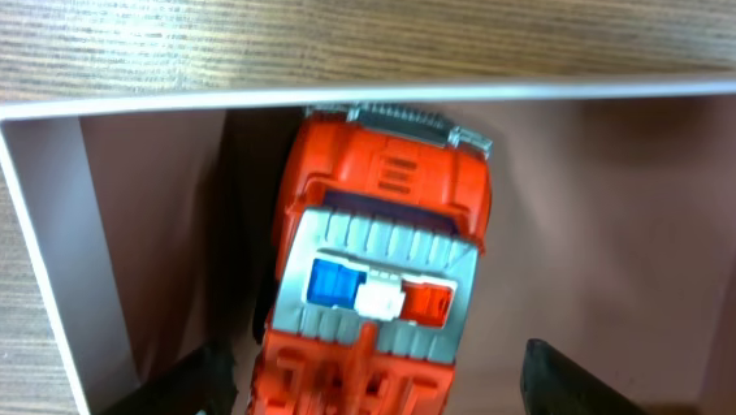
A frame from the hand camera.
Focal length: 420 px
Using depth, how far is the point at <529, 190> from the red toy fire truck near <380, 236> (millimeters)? approx. 88 millimetres
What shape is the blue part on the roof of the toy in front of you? Roughly rectangular
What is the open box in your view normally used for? Holding or storing things
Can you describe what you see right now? I see a red toy vehicle with a silver roof and a blue and red light bar sitting inside a pale box on a wood-grain surface, with dark gripper fingertips at the bottom of the view.
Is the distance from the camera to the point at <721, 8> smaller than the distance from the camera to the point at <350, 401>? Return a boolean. false
